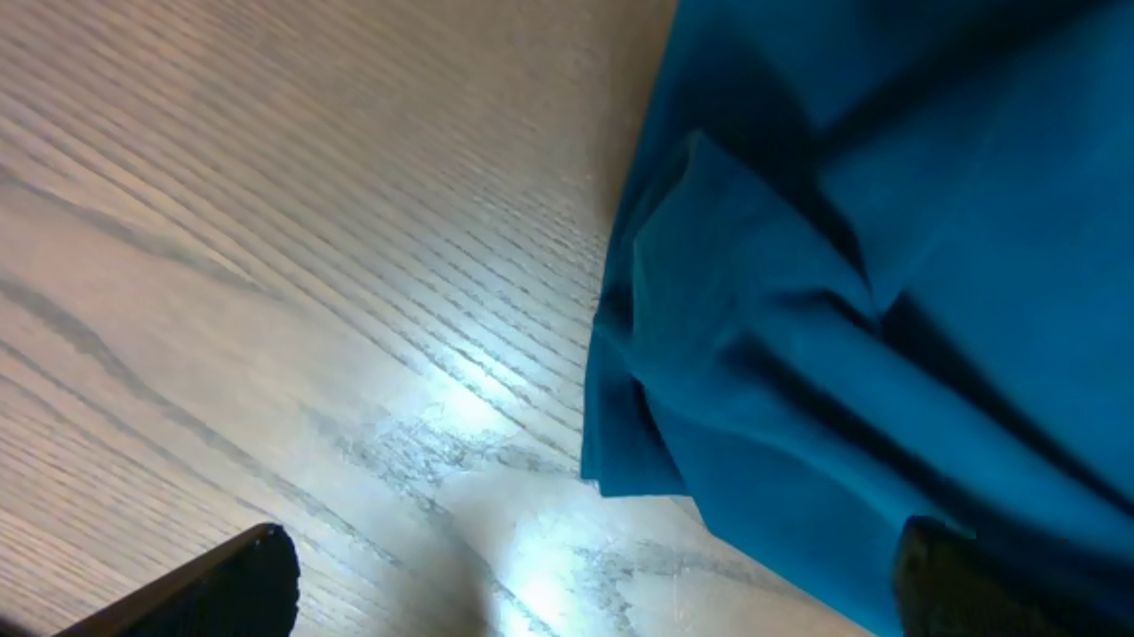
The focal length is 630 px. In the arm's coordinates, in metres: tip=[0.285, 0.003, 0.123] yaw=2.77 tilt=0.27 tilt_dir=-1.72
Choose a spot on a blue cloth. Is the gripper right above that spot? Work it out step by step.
Blue cloth: pixel (890, 349)
Where the gripper would land: (601, 358)
Offset right in the image ≈ 0.096 m
Offset up in the image ≈ 0.006 m
Image right, in the arm's axes = (cos(yaw), sin(yaw)) = (cos(2.77), sin(2.77)) = (-0.932, 0.363)
Image up, in the arm's axes = (-sin(yaw), cos(yaw)) = (-0.363, -0.932)
Move = offset right · image right + offset up · image up = 0.096 · (-0.932, 0.363) + 0.006 · (-0.363, -0.932) = (-0.092, 0.029) m
Target = tip + move = (0.285, 0.003) + (-0.092, 0.029) = (0.193, 0.032) m
Distance to move = √((-0.092)² + 0.029²) = 0.096 m
Lined up (within 0.02 m)? 0.096 ≥ 0.02, so no
